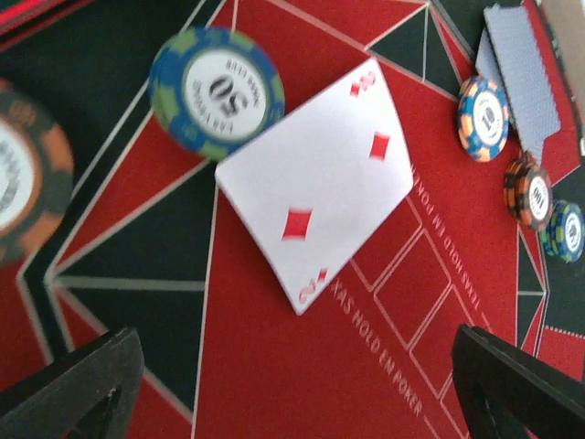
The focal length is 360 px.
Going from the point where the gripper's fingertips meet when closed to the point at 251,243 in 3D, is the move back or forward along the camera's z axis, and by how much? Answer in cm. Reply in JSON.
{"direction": "forward", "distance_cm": 2.6}

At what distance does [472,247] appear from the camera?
19.5 cm

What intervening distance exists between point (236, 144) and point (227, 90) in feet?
0.053

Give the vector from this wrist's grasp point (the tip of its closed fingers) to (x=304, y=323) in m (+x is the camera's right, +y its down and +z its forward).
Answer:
(0.004, 0.004, 0.037)

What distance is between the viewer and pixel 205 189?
11.2 cm

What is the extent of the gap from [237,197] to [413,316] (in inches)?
4.24

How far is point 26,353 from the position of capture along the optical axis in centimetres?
8.6

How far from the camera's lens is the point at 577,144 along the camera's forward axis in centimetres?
28.3

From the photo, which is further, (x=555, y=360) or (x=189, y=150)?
(x=555, y=360)

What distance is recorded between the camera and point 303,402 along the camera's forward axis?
13.1 centimetres

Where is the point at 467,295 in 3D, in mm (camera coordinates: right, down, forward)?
(96, 41, 192)

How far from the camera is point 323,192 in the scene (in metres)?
0.129

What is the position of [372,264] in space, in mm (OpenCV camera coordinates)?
(35, 19, 152)

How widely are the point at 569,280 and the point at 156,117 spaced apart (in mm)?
309

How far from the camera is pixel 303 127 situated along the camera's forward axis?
122mm

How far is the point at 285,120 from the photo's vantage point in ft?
0.386

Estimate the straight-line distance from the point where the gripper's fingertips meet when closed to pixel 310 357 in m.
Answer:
0.042

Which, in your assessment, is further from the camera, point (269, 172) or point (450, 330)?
point (450, 330)

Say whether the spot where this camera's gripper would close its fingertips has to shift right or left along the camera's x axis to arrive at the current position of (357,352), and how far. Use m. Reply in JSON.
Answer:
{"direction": "right", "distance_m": 0.026}

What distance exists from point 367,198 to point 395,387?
0.086m

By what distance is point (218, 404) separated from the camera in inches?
4.45

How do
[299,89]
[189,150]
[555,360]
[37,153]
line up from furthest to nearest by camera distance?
[555,360], [299,89], [189,150], [37,153]

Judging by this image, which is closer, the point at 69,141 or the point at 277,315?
the point at 69,141

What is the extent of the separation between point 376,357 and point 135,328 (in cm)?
10.0

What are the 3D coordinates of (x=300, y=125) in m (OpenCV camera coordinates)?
(0.003, -0.032, 0.121)

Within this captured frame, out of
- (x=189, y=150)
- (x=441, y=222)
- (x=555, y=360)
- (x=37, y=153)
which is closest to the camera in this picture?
(x=37, y=153)
